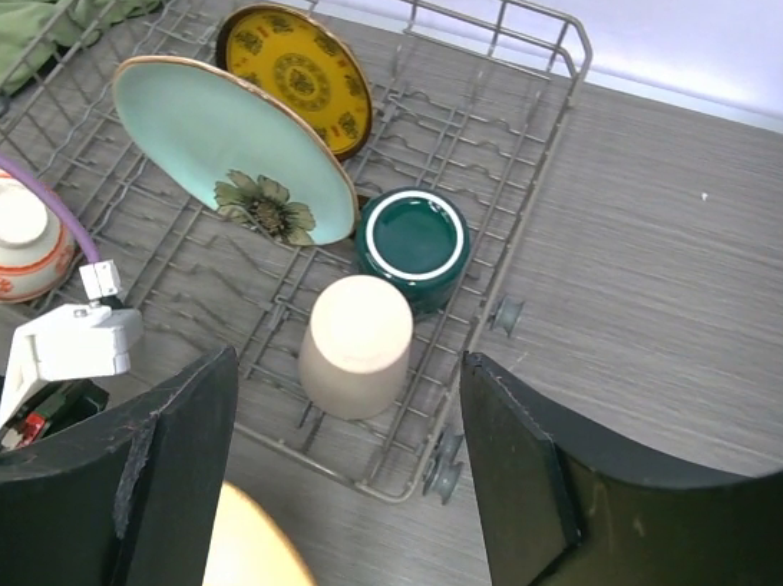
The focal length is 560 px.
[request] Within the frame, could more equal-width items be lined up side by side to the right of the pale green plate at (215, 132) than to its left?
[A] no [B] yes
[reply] B
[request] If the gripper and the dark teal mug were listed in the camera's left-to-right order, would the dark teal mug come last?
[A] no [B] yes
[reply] B
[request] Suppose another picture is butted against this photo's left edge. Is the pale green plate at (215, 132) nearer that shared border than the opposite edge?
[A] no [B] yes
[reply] B
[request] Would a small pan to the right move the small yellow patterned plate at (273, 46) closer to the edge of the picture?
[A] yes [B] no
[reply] A
